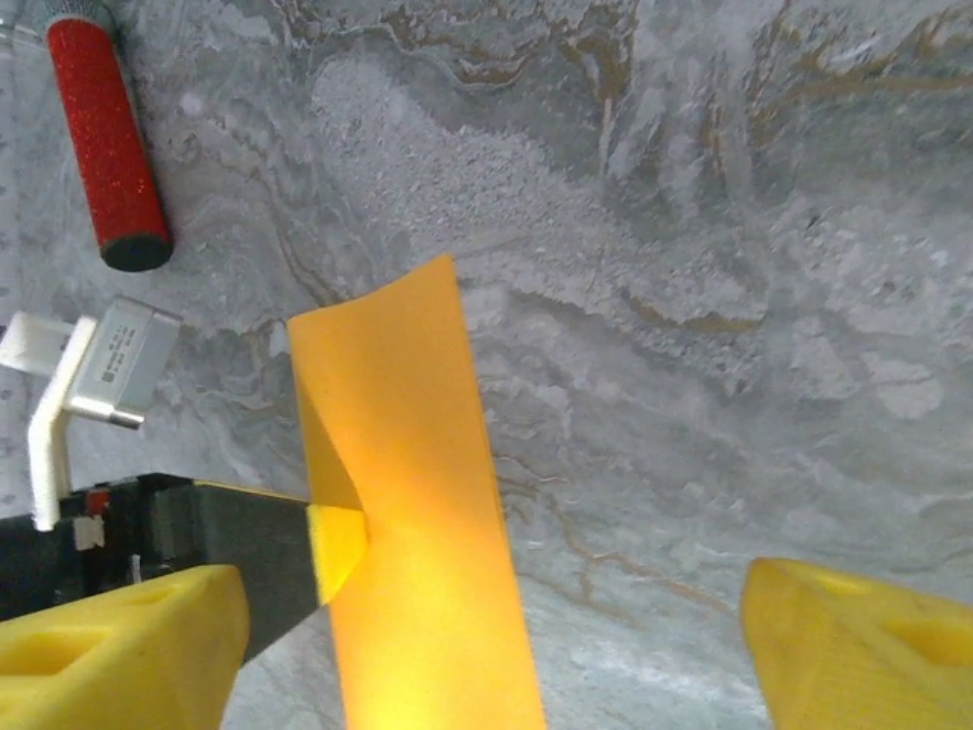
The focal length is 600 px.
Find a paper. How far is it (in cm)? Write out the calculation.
Location: (417, 581)
Edge pixels: (312, 529), (498, 491)
Apparent span = √((498 − 312)² + (529 − 491)²) = 190 px
Real span ≈ 6.6 cm
Depth = focal length × real span ÷ apparent span = 600 × 6.6 ÷ 190 = 20.8 cm
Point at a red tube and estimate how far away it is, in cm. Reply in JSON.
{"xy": [133, 236], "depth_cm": 35.5}
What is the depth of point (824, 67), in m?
0.14
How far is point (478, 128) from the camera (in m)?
0.21
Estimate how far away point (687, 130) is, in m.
0.16
